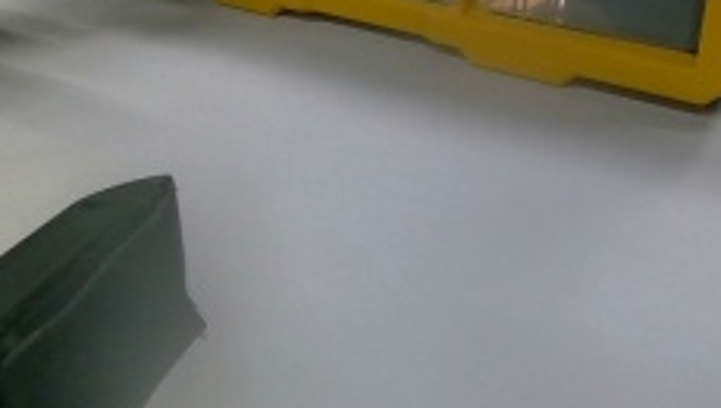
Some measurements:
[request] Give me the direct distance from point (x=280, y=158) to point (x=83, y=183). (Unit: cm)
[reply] approx 8.1 cm
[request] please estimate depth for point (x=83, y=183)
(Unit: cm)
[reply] Point (x=83, y=183) sits about 29.8 cm away.
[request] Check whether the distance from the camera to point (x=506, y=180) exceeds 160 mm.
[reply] yes
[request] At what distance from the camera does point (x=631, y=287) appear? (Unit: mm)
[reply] 215 mm, roughly.
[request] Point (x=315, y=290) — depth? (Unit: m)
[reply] About 0.233 m from the camera.
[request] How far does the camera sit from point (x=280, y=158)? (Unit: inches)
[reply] Around 11.6 in.
